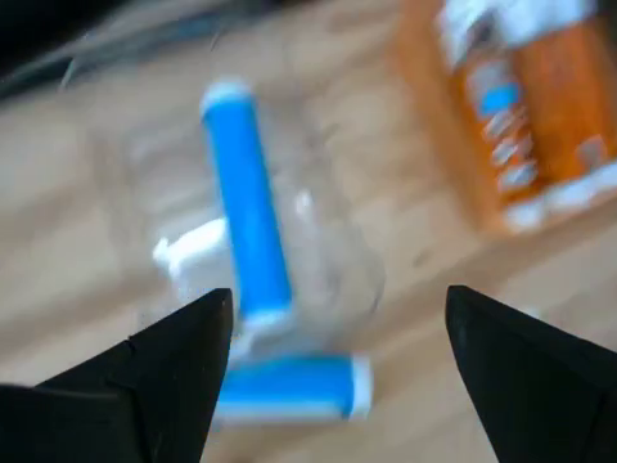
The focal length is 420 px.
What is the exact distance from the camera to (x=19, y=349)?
14.10 inches

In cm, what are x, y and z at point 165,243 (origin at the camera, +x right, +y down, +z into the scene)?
(-13.5, 1.2, 39.0)

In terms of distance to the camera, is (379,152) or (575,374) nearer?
(575,374)

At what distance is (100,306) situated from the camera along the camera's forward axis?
1.223ft

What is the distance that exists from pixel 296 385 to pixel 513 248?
0.873 feet

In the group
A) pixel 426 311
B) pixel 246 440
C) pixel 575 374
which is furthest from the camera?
pixel 426 311

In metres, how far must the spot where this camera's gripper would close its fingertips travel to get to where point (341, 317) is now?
0.297

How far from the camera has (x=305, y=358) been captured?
354mm

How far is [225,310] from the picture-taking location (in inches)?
3.87

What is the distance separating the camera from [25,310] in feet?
1.195

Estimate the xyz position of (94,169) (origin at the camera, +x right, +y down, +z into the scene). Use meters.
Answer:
(-0.204, -0.059, 0.393)

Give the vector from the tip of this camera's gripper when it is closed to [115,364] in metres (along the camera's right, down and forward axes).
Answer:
(-0.040, 0.001, -0.044)

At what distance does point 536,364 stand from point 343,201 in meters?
0.354

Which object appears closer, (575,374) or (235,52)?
(575,374)

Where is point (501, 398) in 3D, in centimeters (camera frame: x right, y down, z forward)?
(3.8, 3.3, 8.1)

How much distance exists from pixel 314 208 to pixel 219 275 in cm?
11.3

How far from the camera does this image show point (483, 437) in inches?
15.54

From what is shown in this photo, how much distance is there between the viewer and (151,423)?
0.064 metres

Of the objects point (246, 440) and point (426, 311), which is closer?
point (246, 440)

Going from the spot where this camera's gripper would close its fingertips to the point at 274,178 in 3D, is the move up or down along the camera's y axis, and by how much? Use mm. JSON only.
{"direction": "up", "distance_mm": 73}

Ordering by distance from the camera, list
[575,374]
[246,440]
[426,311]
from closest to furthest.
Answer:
[575,374] → [246,440] → [426,311]

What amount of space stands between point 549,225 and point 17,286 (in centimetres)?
52.7

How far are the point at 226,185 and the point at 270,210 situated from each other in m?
0.043

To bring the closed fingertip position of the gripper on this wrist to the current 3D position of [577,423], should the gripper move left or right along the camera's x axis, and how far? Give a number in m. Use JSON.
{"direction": "right", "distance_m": 0.031}

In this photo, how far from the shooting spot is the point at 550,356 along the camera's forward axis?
6.7 cm

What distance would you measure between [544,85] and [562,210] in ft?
0.392

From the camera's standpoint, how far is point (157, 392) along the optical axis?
0.215ft
